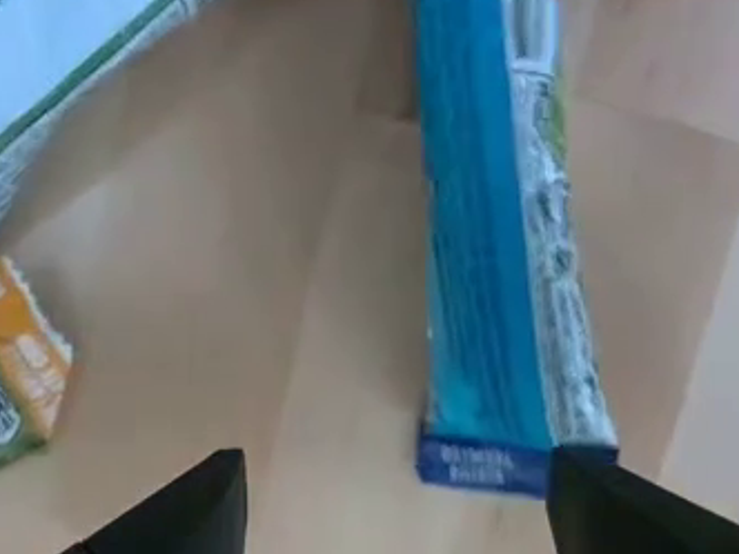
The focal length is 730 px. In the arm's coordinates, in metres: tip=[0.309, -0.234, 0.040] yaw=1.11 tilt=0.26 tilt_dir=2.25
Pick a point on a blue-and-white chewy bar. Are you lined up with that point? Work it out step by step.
Blue-and-white chewy bar: pixel (515, 388)
Spot straight below the gripper: (370, 421)
Offset right in the image ≈ 0.023 m
Offset up in the image ≈ 0.010 m
Image right, in the arm's axes = (cos(yaw), sin(yaw)) = (cos(1.11), sin(1.11)) = (0.445, 0.896)
Image up, in the arm's axes = (-sin(yaw), cos(yaw)) = (-0.896, 0.445)
Move = offset right · image right + offset up · image up = 0.023 · (0.445, 0.896) + 0.010 · (-0.896, 0.445) = (0.001, 0.025) m
New position = tip + move = (0.309, -0.234) + (0.001, 0.025) = (0.310, -0.209) m
Length of the move = √(0.001² + 0.025²) = 0.025 m
Lined up (within 0.02 m)? 0.025 ≥ 0.02, so no
